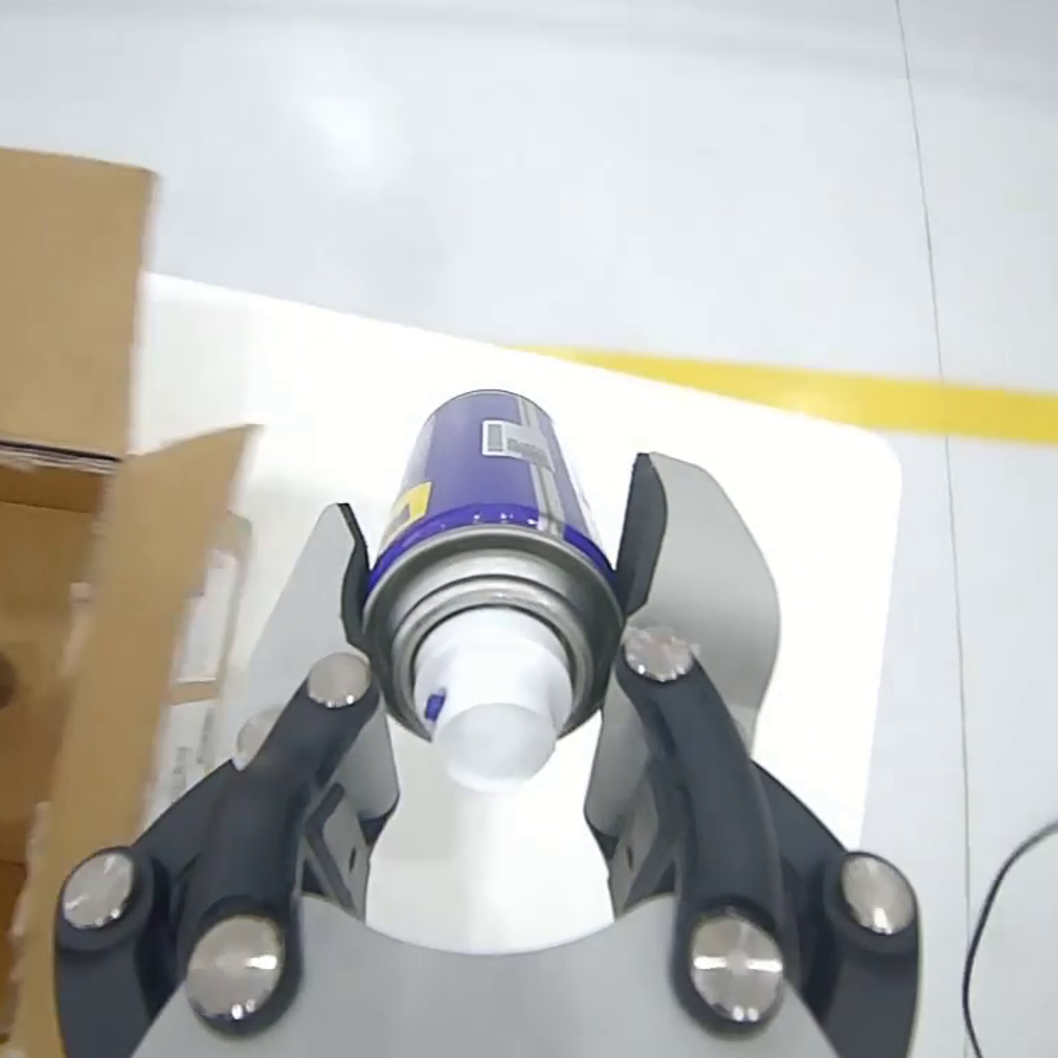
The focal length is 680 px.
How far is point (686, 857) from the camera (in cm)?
6.7
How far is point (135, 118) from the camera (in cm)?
122.0
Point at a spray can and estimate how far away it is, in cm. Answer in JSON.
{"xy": [491, 604], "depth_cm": 9.6}
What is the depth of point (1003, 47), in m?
1.312
